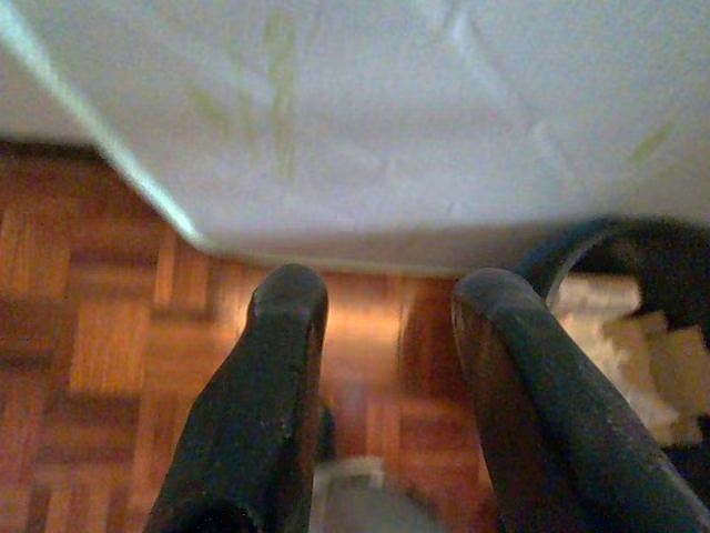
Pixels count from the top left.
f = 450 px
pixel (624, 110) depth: 0.242 m
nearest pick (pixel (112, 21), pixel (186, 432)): pixel (186, 432)
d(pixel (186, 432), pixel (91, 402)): 0.656 m
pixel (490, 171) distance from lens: 0.324 m
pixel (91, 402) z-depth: 0.606 m
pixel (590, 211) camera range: 0.398 m
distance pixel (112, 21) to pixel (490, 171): 0.243 m
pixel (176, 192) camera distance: 0.394 m
